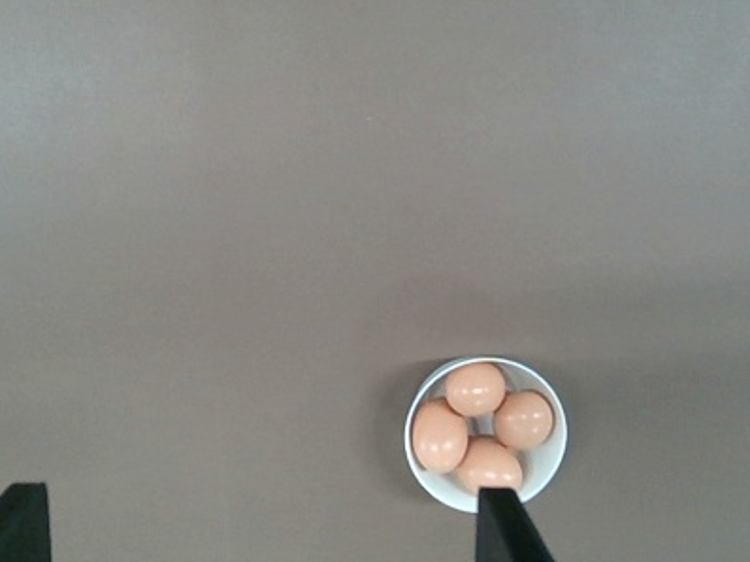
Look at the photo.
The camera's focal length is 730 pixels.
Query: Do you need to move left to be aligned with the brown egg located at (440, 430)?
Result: no
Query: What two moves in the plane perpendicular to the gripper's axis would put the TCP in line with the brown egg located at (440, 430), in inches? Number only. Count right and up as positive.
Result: (4.1, -4.8)
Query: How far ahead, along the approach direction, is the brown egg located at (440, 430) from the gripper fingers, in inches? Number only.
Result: 13.8
